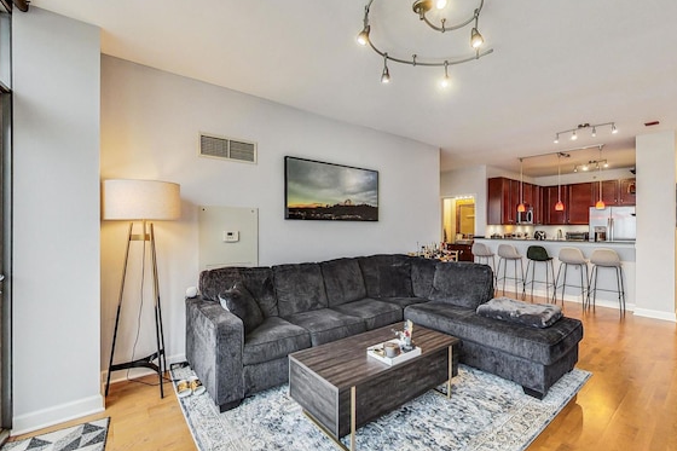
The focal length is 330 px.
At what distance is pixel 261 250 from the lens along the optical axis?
349 cm

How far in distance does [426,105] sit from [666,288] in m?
4.22

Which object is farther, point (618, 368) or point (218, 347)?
point (618, 368)

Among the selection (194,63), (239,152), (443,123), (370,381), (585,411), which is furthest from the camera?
(443,123)

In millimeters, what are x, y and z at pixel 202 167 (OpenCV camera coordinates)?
(-1298, -553, 3101)

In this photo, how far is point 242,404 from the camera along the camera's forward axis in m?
2.29

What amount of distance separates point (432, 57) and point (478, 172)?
5133 mm

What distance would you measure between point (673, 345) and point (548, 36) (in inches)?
142

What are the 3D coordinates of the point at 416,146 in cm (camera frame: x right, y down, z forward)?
(125, -126, 523)

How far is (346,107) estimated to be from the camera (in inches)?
146

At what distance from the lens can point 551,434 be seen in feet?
6.56

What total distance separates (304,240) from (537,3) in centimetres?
289

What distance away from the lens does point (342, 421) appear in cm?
177

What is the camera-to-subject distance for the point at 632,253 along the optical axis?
4948 millimetres

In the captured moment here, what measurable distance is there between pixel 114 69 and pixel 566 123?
5020mm

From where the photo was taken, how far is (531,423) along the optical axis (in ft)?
6.82

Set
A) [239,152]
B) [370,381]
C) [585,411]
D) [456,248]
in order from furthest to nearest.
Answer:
[456,248] > [239,152] > [585,411] > [370,381]

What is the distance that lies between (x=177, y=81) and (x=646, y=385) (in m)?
4.73

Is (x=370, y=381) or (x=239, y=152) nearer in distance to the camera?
(x=370, y=381)

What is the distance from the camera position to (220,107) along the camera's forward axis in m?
3.21

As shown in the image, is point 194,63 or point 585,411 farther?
point 194,63

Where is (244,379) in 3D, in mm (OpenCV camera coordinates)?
(-663, 1086, 2288)

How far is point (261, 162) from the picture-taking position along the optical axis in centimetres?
348
